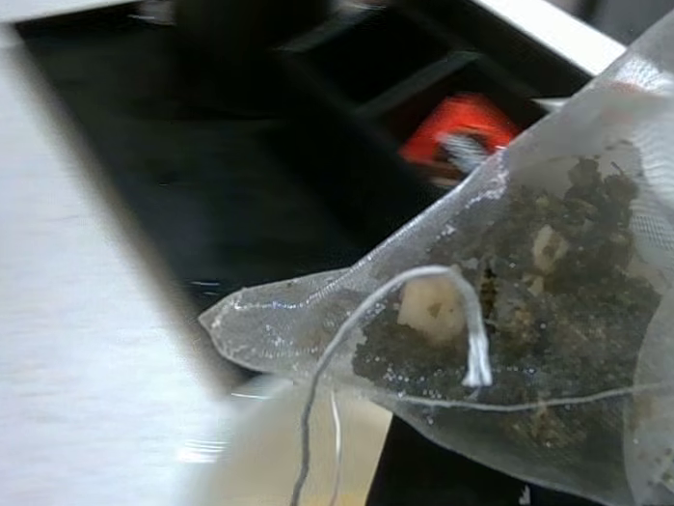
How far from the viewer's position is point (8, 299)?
1.200 ft

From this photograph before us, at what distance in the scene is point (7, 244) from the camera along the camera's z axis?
39.4cm

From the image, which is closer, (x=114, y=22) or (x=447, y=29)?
(x=447, y=29)

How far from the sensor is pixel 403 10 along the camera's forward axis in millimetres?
402

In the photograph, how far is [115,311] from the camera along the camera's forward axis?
35.8 centimetres

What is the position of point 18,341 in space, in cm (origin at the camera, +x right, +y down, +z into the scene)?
(-15.5, 4.4, 34.6)

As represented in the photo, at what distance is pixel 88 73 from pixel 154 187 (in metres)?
0.153

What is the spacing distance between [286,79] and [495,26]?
0.135 metres

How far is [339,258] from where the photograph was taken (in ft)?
1.220

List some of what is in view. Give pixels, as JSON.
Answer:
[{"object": "mesh pouch", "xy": [582, 311]}]

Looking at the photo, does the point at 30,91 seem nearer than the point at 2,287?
No

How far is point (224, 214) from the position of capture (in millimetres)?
403

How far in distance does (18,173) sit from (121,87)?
106 mm

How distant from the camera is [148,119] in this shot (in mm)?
475

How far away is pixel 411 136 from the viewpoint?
0.378 meters

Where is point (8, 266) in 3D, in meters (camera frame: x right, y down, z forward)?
(-0.178, 0.007, 0.382)

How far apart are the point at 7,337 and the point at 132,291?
60 mm

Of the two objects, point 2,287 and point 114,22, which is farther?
point 114,22
